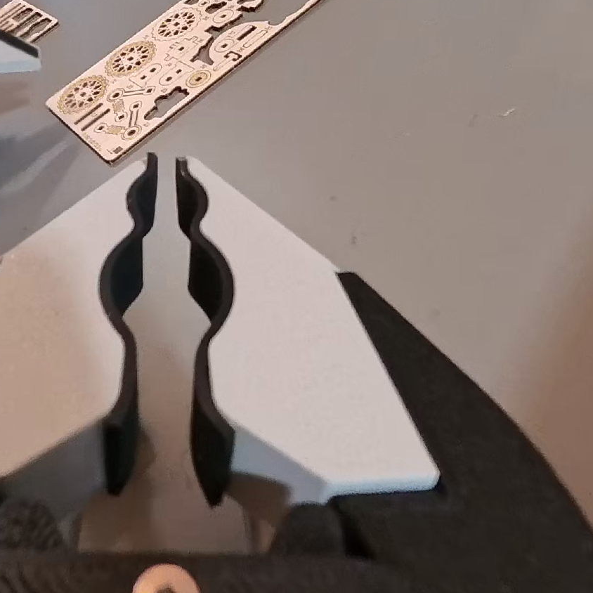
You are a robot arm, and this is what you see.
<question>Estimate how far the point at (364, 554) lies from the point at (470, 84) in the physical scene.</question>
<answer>Around 218mm.</answer>
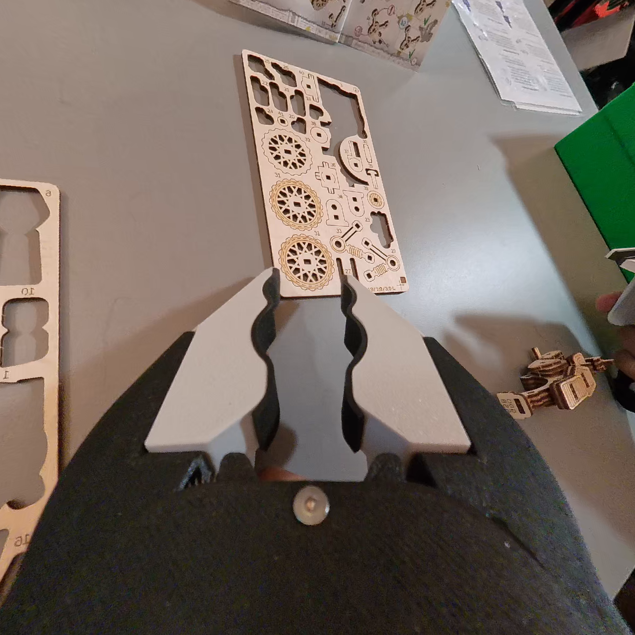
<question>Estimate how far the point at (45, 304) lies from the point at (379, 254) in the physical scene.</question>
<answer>Around 168mm.</answer>
